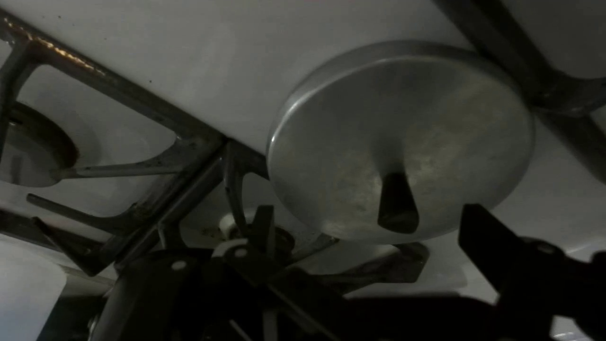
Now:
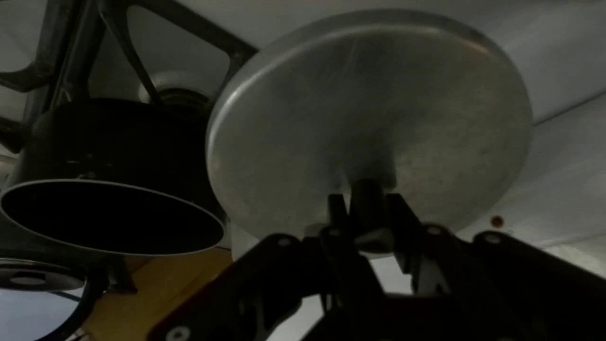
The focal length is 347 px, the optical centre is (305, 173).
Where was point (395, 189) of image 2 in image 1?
moved
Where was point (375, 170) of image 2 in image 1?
moved
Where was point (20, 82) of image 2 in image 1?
[120, 226]
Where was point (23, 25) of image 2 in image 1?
[137, 178]
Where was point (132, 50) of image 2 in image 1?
[241, 212]
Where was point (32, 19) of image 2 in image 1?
[148, 174]
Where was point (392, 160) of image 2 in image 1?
moved
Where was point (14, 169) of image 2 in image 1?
[103, 324]
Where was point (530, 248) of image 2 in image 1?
on the gripper
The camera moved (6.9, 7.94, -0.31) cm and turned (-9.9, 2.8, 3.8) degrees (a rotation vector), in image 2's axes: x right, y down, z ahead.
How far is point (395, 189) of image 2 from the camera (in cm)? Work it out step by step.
Same point in image 1: it moved, so can't triangulate
Depth ≈ 17.2 cm
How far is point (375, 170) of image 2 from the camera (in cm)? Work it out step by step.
Same point in image 1: it moved, so can't triangulate
Depth ≈ 16.3 cm
